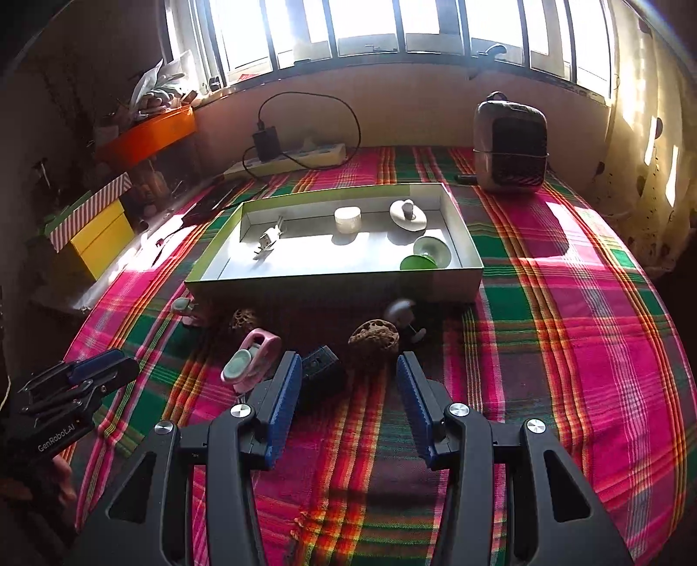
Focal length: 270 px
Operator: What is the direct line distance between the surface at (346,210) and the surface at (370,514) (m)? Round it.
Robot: around 0.27 m
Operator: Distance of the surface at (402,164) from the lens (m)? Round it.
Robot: around 0.43 m
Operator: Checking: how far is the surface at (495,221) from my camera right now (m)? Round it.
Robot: around 0.27 m
